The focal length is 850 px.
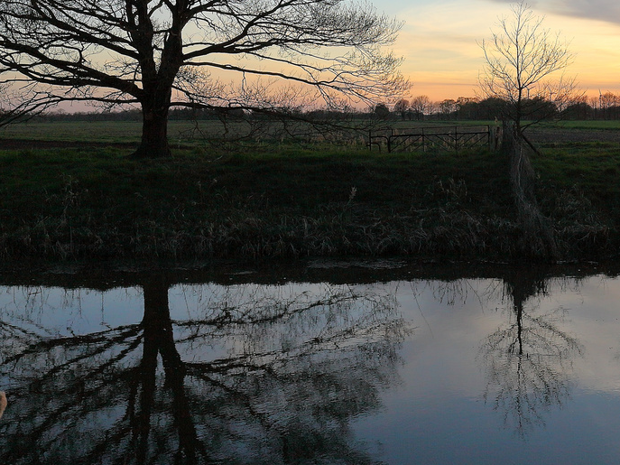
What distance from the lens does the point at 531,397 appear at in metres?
8.84

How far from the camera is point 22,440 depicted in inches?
336

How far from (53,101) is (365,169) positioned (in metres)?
7.42

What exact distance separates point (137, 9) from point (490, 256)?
10.9 metres

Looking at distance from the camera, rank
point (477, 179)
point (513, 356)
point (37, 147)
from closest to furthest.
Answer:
point (513, 356)
point (477, 179)
point (37, 147)

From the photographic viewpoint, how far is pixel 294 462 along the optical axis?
7.47m

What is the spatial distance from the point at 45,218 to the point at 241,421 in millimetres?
11739

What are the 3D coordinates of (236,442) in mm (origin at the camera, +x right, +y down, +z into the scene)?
(-574, 1858, 8074)

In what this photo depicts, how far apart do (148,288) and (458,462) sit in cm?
929

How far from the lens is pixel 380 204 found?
1960 centimetres

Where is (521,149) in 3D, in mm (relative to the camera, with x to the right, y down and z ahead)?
(5239, -2054, 20606)

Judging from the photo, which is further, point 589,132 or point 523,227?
point 589,132

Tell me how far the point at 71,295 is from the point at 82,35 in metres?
8.73

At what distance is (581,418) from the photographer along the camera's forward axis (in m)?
8.05

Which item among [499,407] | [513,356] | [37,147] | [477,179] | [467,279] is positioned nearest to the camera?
[499,407]

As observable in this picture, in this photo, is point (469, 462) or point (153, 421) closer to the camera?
point (469, 462)

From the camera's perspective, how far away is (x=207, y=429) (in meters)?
8.52

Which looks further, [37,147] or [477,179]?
[37,147]

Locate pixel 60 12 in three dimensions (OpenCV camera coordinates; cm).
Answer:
(-560, -521, 2176)

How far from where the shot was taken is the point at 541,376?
9.57 m

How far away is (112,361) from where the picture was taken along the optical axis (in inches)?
441

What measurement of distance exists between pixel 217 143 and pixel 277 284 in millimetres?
9917

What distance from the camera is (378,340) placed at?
11628 millimetres
